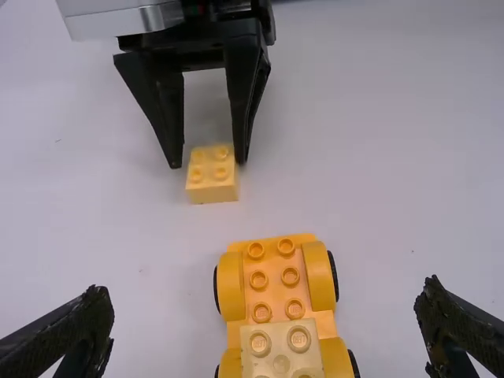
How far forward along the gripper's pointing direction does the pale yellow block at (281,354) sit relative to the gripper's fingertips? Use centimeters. 1.0
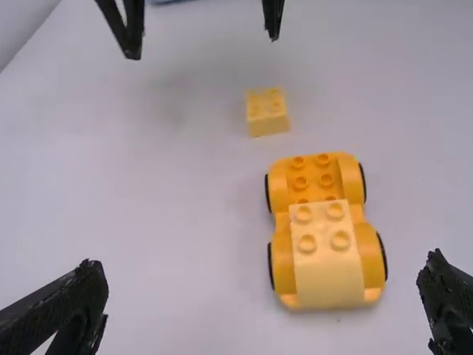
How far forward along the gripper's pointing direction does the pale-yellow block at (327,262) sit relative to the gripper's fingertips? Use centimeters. 4.5
